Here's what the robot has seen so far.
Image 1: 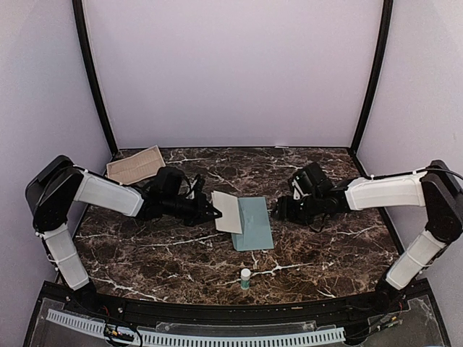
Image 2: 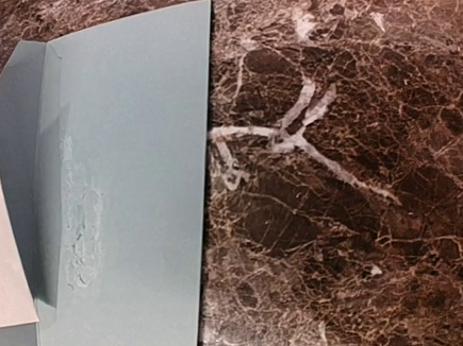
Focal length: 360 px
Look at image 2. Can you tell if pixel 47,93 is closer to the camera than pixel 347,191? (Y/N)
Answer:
N
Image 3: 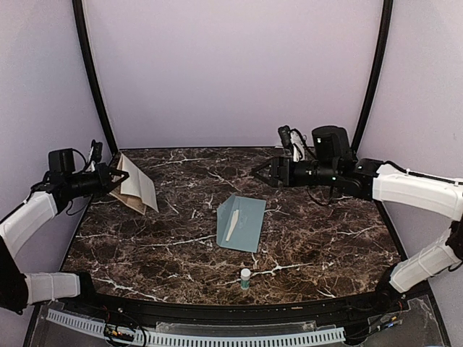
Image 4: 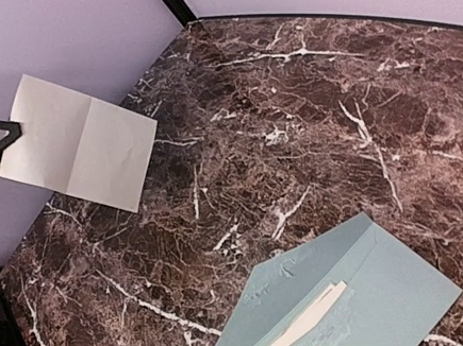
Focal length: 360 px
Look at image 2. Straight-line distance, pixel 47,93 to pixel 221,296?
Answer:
around 14.7 cm
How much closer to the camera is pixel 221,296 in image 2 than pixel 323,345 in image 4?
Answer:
14.2 cm
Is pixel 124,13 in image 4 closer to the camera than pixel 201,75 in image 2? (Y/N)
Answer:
N
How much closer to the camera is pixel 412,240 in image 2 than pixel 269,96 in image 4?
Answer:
38.6 cm
